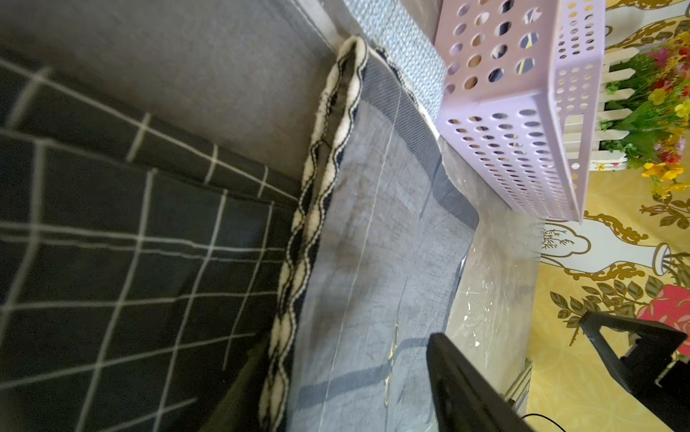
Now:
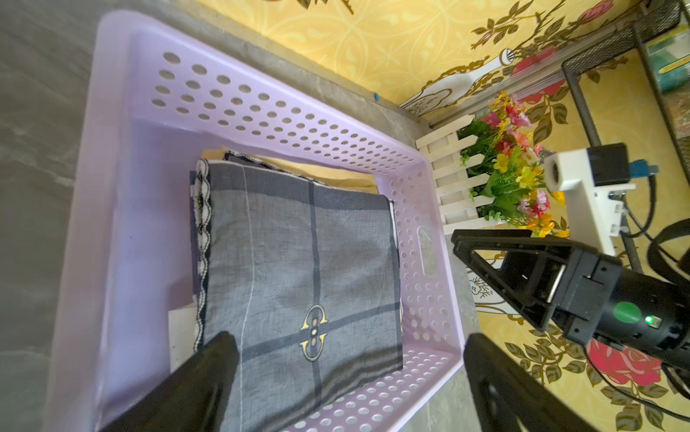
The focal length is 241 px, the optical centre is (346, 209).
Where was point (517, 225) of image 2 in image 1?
[643, 163]
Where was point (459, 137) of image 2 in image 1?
[611, 70]
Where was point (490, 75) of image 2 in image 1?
[662, 24]
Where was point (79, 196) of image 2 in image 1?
out of view
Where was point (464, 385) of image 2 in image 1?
[522, 289]
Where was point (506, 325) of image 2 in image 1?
[558, 277]
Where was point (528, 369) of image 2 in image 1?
[566, 319]
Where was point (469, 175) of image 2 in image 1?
[606, 109]
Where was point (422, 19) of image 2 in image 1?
out of view
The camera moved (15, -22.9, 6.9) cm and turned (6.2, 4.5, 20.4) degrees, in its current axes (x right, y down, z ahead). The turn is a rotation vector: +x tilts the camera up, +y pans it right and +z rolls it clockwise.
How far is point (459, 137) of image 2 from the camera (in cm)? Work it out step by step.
Match in image 1: (611, 70)
Lens distortion: small, but non-square pixels can throw off triangulation
Depth: about 47.8 cm
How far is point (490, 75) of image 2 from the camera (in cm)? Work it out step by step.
Match in image 1: (662, 24)
Lens distortion: small, but non-square pixels can throw off triangulation
Depth: about 52.2 cm
